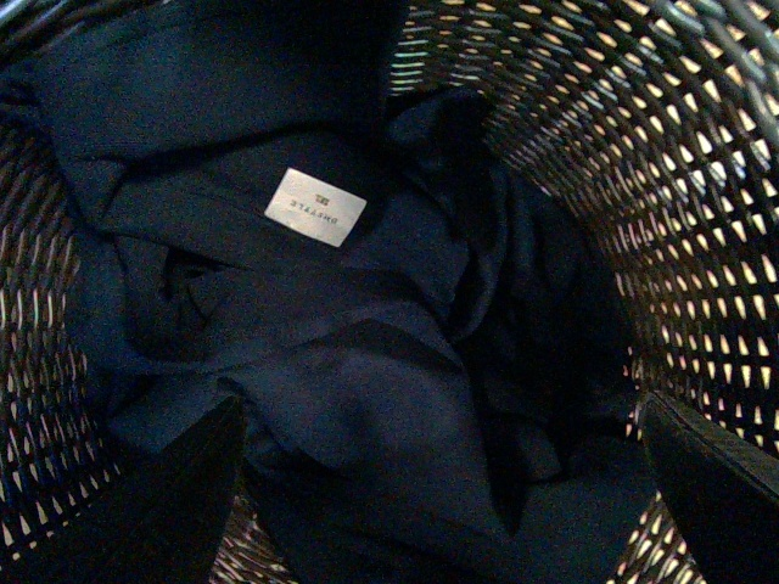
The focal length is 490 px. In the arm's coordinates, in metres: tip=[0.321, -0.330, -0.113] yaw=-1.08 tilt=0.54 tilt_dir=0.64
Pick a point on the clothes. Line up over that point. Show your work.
Clothes: pixel (364, 366)
Where the gripper would land: (429, 352)
Error right in the image ≈ -0.027 m
Error up in the image ≈ -0.005 m
Image right, in the arm's axes = (cos(yaw), sin(yaw)) = (cos(-1.08), sin(-1.08)) = (0.471, -0.882)
Image up, in the arm's axes = (-sin(yaw), cos(yaw)) = (0.882, 0.471)
Move = error right × image right + error up × image up = -0.027 × (0.471, -0.882) + (-0.005) × (0.882, 0.471) = (-0.017, 0.021) m
Target = tip + move = (0.321, -0.330) + (-0.017, 0.021) = (0.304, -0.309) m
Distance to move = √((-0.017)² + 0.021²) = 0.027 m
Lined up before the move (within 0.02 m)? 0.027 ≥ 0.02, so no
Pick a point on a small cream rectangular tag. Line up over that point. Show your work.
Small cream rectangular tag: pixel (315, 206)
Where the gripper would land: (429, 352)
Error right in the image ≈ -0.049 m
Error up in the image ≈ 0.063 m
Image right, in the arm's axes = (cos(yaw), sin(yaw)) = (cos(-1.08), sin(-1.08)) = (0.471, -0.882)
Image up, in the arm's axes = (-sin(yaw), cos(yaw)) = (0.882, 0.471)
Move = error right × image right + error up × image up = -0.049 × (0.471, -0.882) + 0.063 × (0.882, 0.471) = (0.032, 0.073) m
Target = tip + move = (0.321, -0.330) + (0.032, 0.073) = (0.353, -0.257) m
Distance to move = √(0.032² + 0.073²) = 0.080 m
Lined up before the move (within 0.02 m)? 0.080 ≥ 0.02, so no
